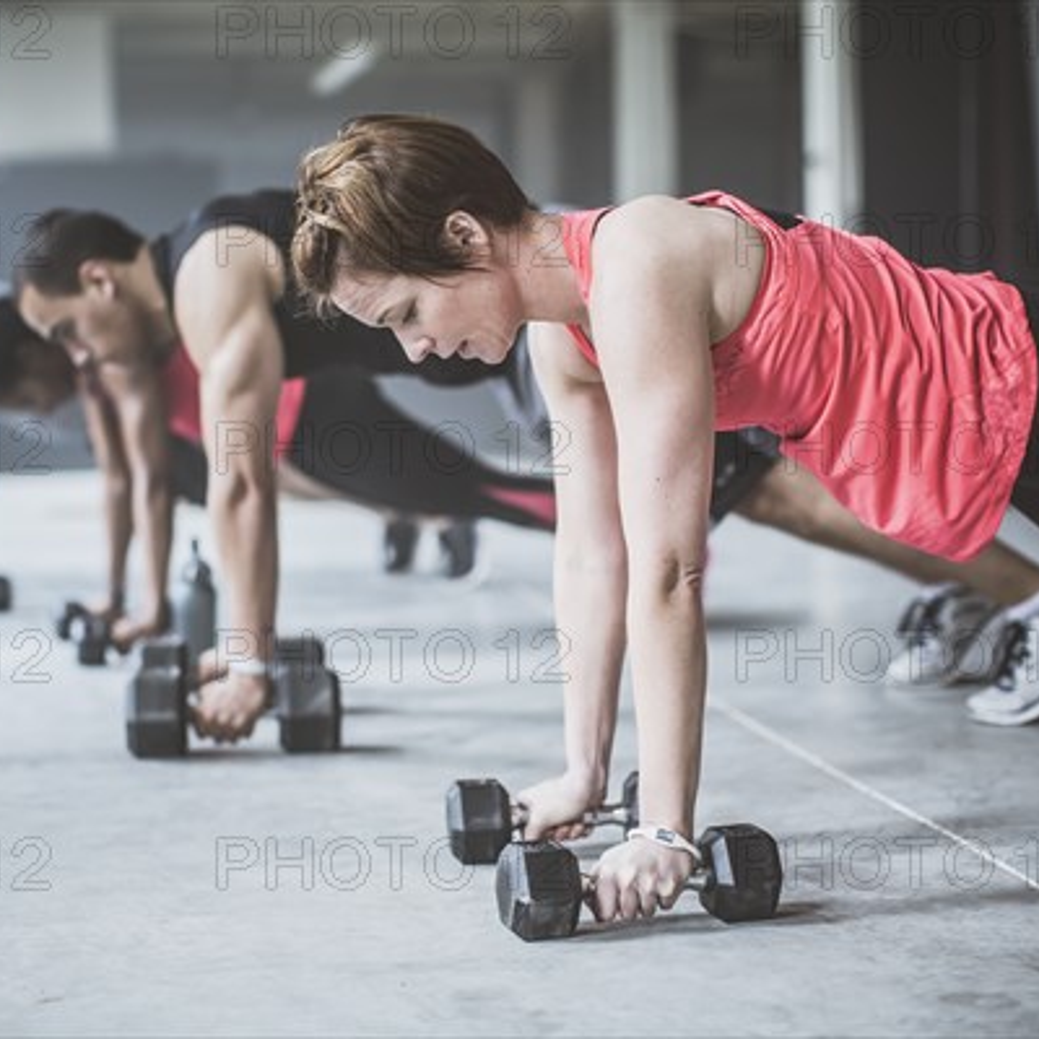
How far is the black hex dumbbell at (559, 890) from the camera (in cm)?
144.1
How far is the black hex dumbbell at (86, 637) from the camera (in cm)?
308.8
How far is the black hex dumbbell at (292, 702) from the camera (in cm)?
224.0
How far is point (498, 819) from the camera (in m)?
1.69
